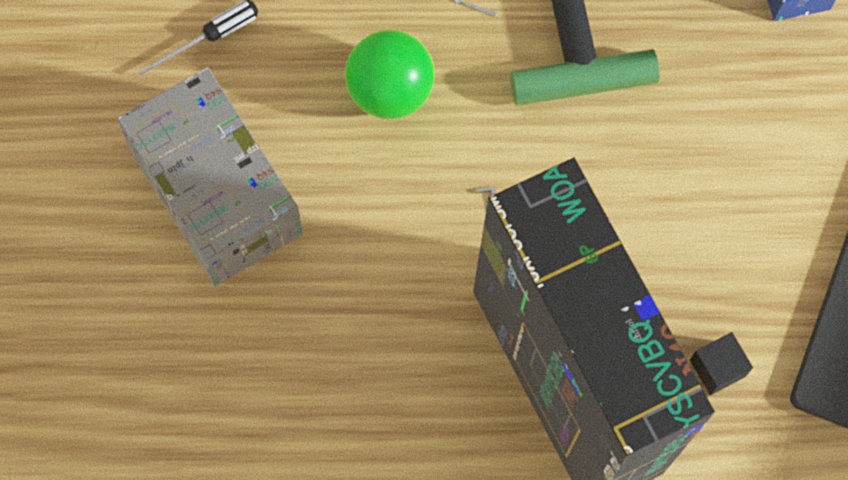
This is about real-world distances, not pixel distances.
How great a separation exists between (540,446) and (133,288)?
1.048 feet

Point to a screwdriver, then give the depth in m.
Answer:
[217,28], 1.358 m

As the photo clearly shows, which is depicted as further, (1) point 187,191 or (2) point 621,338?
(1) point 187,191

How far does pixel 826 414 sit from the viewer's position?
128.0 cm

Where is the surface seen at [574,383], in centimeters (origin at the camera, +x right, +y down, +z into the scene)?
(9.4, 8.9, 110.9)

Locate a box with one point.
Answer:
(211, 176)

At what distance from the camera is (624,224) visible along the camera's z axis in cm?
133.2

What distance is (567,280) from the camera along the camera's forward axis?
3.577 ft

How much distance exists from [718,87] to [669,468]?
11.75 inches

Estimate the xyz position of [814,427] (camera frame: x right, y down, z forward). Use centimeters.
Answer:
(28.2, 13.6, 128.9)

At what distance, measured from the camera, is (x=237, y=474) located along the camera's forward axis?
1271 mm

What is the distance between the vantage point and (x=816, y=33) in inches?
54.39

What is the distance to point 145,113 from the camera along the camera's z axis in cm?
128.1

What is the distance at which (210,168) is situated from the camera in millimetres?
1270

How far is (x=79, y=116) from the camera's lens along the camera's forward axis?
1.35m

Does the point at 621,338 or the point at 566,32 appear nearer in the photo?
the point at 621,338

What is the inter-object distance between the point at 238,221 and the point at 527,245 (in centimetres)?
25.4

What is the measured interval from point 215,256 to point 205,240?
0.044 ft

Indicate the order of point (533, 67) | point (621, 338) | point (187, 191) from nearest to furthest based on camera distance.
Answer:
1. point (621, 338)
2. point (187, 191)
3. point (533, 67)
